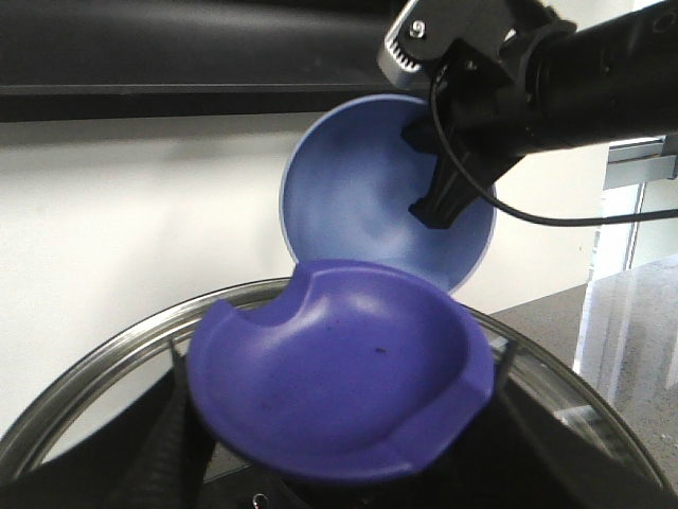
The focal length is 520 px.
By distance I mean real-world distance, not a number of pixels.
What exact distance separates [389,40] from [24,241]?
1.099 ft

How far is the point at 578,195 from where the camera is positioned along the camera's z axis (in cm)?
77.4

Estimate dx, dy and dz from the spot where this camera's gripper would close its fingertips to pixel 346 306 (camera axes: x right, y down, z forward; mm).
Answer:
(2, -17, 0)

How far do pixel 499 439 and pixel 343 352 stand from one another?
3.4 centimetres

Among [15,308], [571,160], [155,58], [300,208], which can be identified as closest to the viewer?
[300,208]

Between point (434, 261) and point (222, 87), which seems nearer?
point (434, 261)

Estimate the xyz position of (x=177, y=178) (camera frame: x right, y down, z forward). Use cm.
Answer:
(-14.4, -4.9, 46.6)

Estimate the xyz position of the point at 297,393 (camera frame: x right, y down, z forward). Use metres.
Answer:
(-0.008, 0.031, 0.100)

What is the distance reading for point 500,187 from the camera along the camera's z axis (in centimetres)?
68.0

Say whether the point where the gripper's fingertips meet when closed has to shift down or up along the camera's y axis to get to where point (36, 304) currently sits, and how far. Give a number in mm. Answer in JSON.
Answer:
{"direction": "down", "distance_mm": 26}

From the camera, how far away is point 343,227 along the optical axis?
0.38 metres

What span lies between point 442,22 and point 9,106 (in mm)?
267

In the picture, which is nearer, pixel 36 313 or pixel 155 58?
pixel 155 58

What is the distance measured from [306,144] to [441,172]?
91mm

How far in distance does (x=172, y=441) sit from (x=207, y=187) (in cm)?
40.9

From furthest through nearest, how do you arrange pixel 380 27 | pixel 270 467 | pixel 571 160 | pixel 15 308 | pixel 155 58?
1. pixel 571 160
2. pixel 380 27
3. pixel 15 308
4. pixel 155 58
5. pixel 270 467

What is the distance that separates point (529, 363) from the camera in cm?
18.5

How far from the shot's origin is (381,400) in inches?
3.93

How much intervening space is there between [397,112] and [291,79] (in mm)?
133

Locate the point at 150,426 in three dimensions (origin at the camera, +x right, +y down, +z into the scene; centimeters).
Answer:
(-3.2, 3.3, 8.9)

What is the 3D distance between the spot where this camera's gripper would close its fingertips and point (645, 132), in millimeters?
196

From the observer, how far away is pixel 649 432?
1.691ft

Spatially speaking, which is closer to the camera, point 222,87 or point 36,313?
point 222,87

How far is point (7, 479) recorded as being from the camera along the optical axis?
60 millimetres

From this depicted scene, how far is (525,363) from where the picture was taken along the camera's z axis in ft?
0.60

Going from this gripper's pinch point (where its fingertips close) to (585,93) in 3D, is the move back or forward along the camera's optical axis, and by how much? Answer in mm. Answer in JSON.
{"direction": "forward", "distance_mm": 123}

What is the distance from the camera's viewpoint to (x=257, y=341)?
107mm
